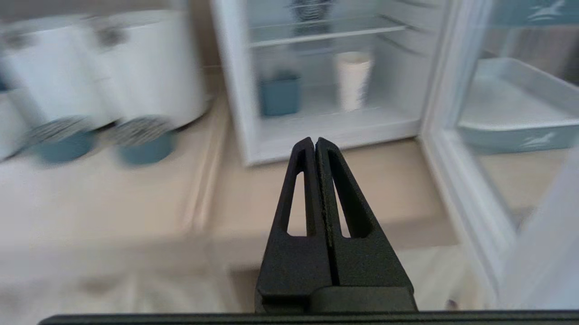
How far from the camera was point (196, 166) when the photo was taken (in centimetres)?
57.1

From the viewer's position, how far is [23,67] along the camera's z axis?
1.934 feet

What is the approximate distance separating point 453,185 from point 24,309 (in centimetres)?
101.2

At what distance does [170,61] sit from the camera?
23.91 inches

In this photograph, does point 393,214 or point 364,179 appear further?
point 364,179

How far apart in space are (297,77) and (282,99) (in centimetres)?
5.0

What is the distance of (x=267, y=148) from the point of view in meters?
0.532

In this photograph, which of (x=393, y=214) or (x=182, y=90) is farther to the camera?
(x=182, y=90)

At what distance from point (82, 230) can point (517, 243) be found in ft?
1.903

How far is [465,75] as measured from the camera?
0.436 m

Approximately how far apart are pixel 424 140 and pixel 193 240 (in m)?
0.429

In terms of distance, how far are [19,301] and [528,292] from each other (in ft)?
3.392

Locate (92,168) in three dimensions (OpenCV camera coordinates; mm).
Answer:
(-403, 10, 589)

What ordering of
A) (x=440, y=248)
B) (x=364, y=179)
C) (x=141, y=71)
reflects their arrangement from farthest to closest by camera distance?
(x=440, y=248)
(x=141, y=71)
(x=364, y=179)

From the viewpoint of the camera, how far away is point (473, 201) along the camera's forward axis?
365mm

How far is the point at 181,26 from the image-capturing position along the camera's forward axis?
2.003ft

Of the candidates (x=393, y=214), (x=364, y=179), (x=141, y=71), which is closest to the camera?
(x=393, y=214)

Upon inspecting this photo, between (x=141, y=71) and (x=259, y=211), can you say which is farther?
(x=141, y=71)

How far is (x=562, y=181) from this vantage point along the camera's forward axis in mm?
218

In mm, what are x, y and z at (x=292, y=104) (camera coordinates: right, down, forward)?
(7, -120, 582)

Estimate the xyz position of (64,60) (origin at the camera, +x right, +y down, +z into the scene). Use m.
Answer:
(-0.472, -0.217, 0.602)

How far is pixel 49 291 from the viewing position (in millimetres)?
701

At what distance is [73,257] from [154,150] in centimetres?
22.9
